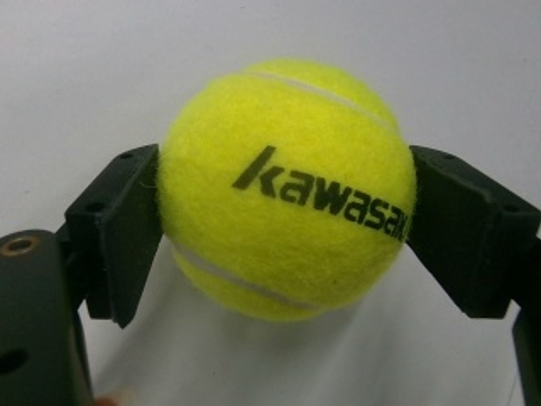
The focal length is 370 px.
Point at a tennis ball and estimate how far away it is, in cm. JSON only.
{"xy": [286, 175], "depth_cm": 6.2}
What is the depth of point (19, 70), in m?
0.141
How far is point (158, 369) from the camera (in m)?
0.106
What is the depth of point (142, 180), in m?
0.084
